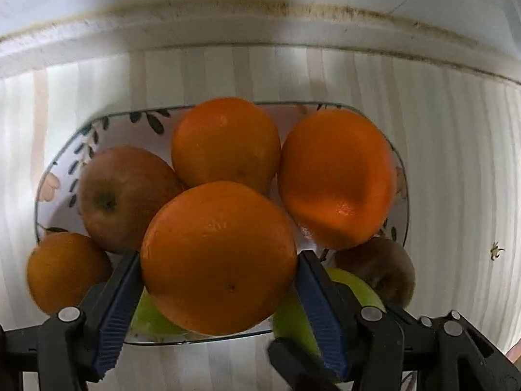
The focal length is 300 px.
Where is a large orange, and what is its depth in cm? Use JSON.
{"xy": [218, 255], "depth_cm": 9.7}
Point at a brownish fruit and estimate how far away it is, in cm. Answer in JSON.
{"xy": [381, 270], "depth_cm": 15.6}
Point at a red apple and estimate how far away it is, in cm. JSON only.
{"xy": [119, 197], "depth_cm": 14.0}
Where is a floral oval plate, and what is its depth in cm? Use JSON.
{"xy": [56, 187], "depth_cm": 17.9}
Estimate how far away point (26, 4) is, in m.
0.130
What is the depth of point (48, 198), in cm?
17.7
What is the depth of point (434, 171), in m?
0.241
